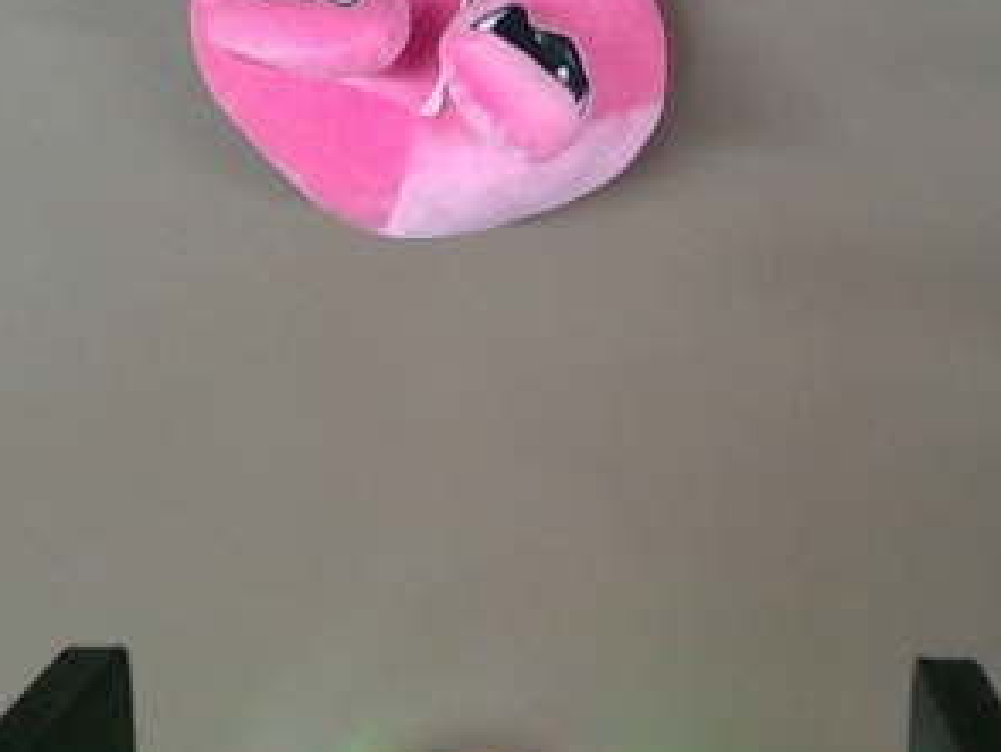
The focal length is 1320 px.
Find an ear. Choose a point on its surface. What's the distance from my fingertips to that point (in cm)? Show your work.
Where the fingertips would meet: pixel (523, 741), depth ~ 16.4 cm
Ear: pixel (328, 25), depth ~ 40.4 cm
Forward = object depth - fingertip depth = 40.4 - 16.4 = 24.0 cm
Right of the fingertips ~ -7.5 cm
Down from the fingertips ~ -12.9 cm
Distance = sqrt(forward**2 + right**2 + down**2) = sqrt(24.0**2 + (-7.5)**2 + (-12.9)**2) = 28.3 cm
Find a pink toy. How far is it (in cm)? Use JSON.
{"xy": [427, 39], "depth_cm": 44.0}
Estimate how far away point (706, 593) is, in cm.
66.3
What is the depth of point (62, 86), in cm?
60.5
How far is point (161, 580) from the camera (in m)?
0.685
